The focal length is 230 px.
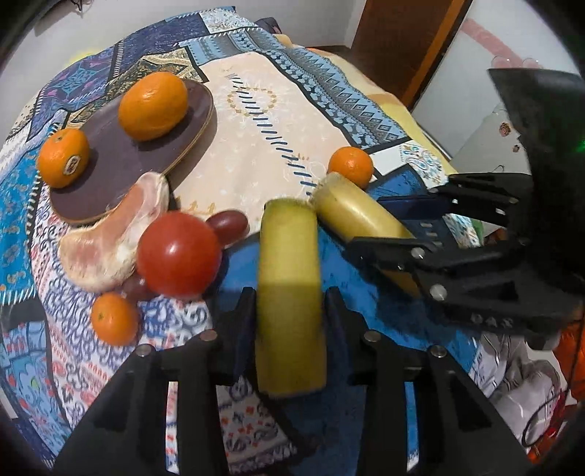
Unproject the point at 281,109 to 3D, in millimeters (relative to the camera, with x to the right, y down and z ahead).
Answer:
(-12, -129, 203)

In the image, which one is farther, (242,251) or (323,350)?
(242,251)

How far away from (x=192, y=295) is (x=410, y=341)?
0.139m

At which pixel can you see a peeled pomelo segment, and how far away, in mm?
(117, 242), 104 mm

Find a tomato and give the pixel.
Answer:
(179,255)

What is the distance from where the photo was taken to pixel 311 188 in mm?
171

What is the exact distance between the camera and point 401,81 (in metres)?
1.328

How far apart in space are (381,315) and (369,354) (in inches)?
2.90

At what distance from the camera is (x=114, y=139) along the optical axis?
15.8 centimetres

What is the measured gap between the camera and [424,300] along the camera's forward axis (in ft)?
0.278

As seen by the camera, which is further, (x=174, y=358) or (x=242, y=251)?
(x=242, y=251)

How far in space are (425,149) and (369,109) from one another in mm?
83

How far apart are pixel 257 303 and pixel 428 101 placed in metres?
1.324

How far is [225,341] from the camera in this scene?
0.074 metres

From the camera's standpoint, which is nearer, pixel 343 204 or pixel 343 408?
pixel 343 408

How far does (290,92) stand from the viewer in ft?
0.709

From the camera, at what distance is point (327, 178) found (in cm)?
14.7

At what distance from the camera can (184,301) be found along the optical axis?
12.0 cm

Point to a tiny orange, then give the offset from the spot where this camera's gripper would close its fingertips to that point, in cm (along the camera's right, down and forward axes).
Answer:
[114, 319], offset (-10.2, 1.2, -3.9)

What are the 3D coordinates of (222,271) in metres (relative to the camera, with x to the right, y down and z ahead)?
(-0.043, 0.022, 0.131)

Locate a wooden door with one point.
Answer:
(410, 44)

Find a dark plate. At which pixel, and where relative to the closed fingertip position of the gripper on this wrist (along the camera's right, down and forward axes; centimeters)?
(146,154), offset (-12.7, -10.5, 2.5)
